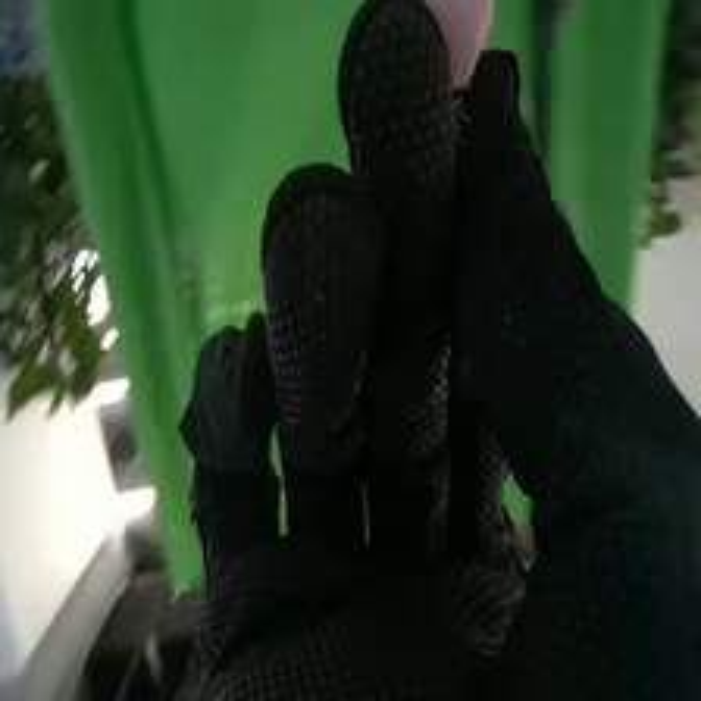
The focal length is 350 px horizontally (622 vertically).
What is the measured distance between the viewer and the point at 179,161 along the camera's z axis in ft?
3.817

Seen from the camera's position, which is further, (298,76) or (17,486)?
(17,486)

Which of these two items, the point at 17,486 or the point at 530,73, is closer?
the point at 530,73

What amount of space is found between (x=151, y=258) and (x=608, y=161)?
1.572 meters

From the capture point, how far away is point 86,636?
2.887 meters

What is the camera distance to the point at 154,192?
1.193 metres

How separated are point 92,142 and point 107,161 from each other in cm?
5.0

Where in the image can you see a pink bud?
[464, 29]

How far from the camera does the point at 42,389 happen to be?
8.430 feet

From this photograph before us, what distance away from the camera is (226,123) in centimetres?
115.3

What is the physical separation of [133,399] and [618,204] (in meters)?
1.738

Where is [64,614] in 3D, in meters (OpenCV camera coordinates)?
(-2.296, 1.191, 2.778)

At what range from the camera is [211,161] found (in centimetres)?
116.9

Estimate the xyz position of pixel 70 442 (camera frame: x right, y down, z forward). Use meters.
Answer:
(-2.369, 0.446, 2.927)

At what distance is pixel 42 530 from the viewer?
267.4 centimetres

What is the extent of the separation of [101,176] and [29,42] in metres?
1.965

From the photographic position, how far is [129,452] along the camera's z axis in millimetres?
3108
